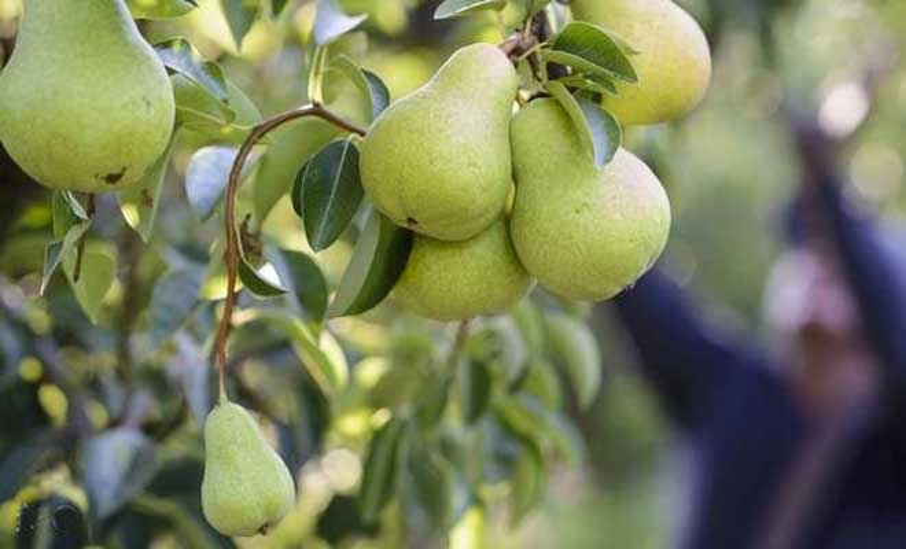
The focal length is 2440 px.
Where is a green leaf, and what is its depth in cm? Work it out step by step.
Position in the image: (330, 192)
Opposite edges: (317, 250), (342, 140)
Apparent size = sqrt((342 - 317)^2 + (250 - 140)^2) = 113 px
Physical size ≈ 5.1 cm
Depth = focal length * physical size / apparent size = 2440 * 5.1 / 113 = 110.1 cm
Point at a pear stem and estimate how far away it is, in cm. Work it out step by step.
Position in the image: (231, 216)
Opposite edges: (220, 394), (294, 109)
Apparent size = sqrt((294 - 220)^2 + (394 - 109)^2) = 294 px
Physical size ≈ 13.1 cm
Depth = focal length * physical size / apparent size = 2440 * 13.1 / 294 = 108.7 cm
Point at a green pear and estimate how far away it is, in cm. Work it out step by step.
Position in the image: (582, 209)
Opposite edges: (522, 110), (626, 286)
Apparent size = sqrt((626 - 522)^2 + (286 - 110)^2) = 204 px
Physical size ≈ 8.6 cm
Depth = focal length * physical size / apparent size = 2440 * 8.6 / 204 = 102.9 cm
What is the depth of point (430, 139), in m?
1.01
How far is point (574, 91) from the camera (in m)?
1.08
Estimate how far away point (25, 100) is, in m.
0.95
